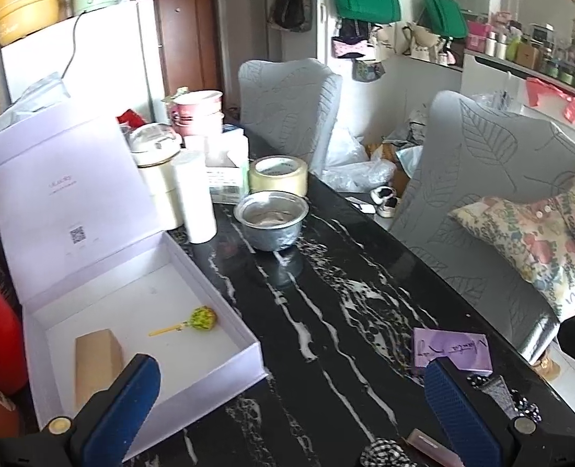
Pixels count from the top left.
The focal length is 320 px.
* **camera depth of the purple card box at (450, 349):** 28.9 cm.
* **viewer distance to the surface at (413, 297):** 37.2 cm.
* **estimated depth of the surface at (464, 372):** 26.9 cm.
* **the gold box at (98, 365) camera range:** 25.4 cm.
* **d_depth(the surface at (218, 22), the green lollipop at (199, 319)):** 280.1 cm.
* **camera-to-surface at (170, 255) distance:** 41.8 cm.
